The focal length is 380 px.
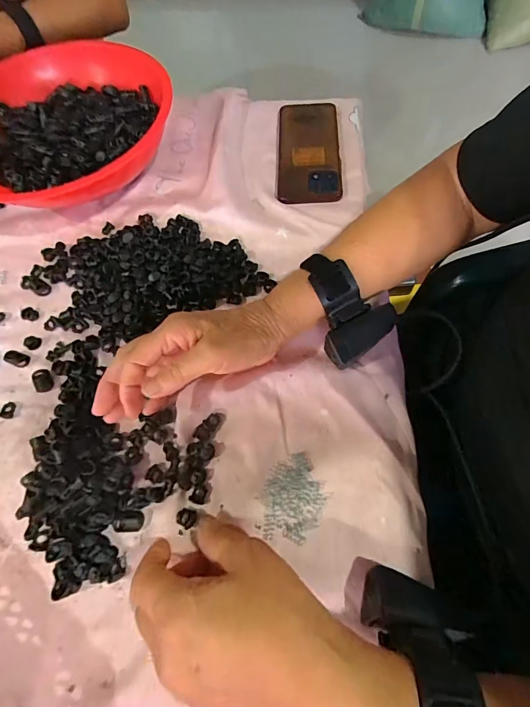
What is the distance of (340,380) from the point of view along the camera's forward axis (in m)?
0.342

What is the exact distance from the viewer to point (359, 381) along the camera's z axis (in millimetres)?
340

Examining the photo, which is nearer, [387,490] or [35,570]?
[387,490]

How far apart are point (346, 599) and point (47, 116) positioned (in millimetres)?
562

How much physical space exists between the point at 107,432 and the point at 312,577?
0.669ft

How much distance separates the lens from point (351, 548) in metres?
0.314

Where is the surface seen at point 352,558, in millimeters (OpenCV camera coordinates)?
(70, 147, 311)

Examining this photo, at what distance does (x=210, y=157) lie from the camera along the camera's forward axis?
443 millimetres

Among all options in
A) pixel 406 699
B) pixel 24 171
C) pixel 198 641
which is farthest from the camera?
pixel 24 171

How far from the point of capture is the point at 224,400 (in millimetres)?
360

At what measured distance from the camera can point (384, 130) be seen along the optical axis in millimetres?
1573

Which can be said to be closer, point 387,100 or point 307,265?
point 307,265

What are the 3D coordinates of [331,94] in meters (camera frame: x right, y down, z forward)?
(0.276, -1.101, 1.380)

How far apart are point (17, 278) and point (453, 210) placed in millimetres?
450

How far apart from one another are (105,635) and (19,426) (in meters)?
0.180

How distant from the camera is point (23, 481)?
37.2cm

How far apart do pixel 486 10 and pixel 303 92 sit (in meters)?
0.762

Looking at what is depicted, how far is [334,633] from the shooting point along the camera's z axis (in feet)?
0.781

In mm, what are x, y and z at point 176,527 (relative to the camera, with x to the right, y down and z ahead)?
(-62, 127, 342)

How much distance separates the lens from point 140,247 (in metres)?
0.409

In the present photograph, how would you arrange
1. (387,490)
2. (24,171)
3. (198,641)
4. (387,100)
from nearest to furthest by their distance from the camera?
(198,641) < (387,490) < (24,171) < (387,100)

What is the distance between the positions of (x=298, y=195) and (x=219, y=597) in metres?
0.360

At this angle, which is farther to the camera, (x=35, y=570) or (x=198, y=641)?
(x=35, y=570)
